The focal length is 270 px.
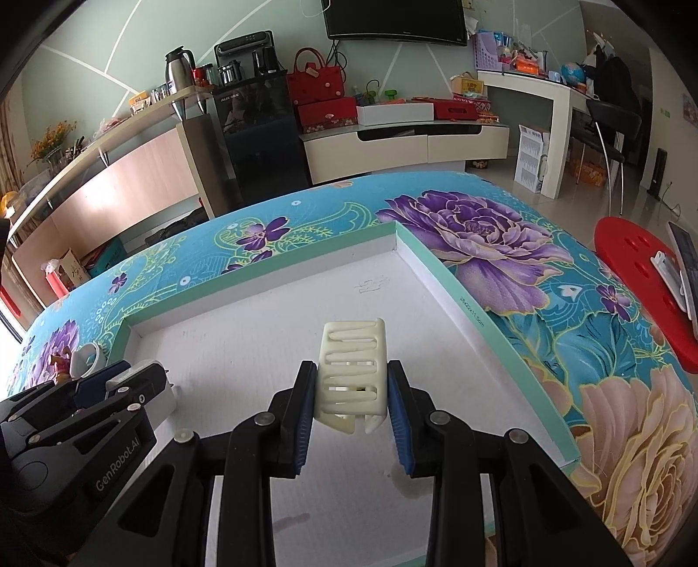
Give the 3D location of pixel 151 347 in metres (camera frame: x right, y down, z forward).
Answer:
(-0.190, 0.046, 0.205)

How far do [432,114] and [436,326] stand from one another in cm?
146.0

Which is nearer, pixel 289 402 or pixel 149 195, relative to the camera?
pixel 289 402

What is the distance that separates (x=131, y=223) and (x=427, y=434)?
5.590 feet

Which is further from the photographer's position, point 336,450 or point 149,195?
point 149,195

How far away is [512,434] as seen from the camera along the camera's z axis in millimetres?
63

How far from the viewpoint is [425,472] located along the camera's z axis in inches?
2.48

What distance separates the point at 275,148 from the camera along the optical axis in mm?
1017

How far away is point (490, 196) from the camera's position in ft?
1.011

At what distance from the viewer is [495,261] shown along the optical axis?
0.714ft

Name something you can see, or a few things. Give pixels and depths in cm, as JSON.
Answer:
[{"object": "cream hair clip", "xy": [353, 371], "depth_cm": 11.2}]

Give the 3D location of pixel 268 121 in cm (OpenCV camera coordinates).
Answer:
(-33.5, -76.0, 91.8)

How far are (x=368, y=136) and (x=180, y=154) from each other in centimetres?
94.1

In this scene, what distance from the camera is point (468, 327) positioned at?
165 mm

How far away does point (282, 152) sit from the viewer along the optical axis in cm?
103.8

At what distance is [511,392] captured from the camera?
13.0 cm

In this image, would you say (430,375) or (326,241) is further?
(326,241)

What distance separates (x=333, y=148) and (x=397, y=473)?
1267mm
